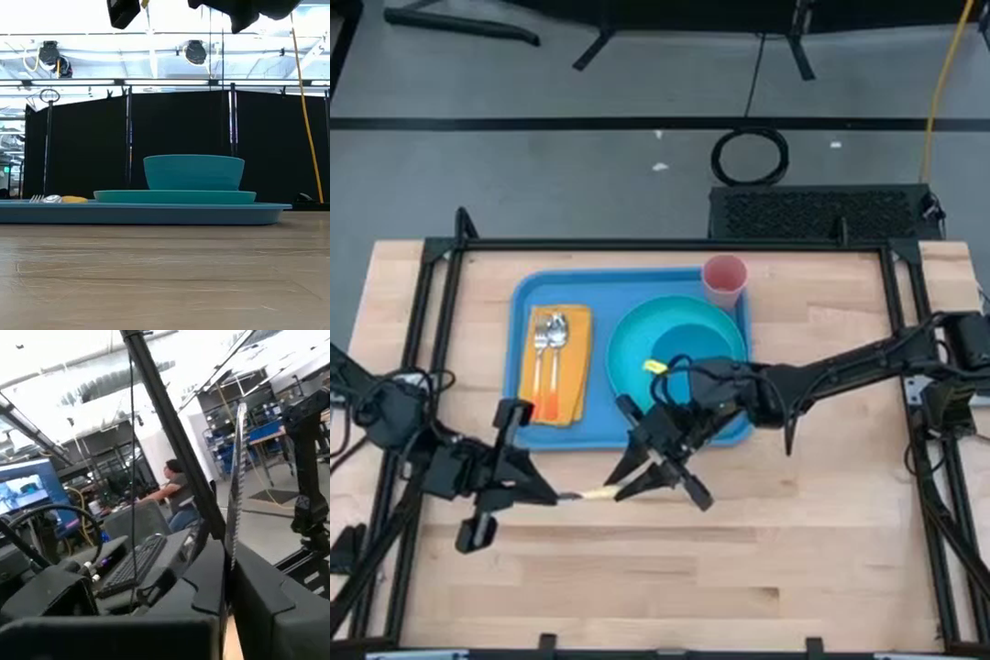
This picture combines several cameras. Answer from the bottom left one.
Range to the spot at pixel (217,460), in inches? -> 214.8 in.
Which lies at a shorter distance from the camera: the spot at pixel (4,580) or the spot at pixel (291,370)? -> The spot at pixel (4,580).
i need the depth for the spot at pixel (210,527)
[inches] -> 26.7 in.
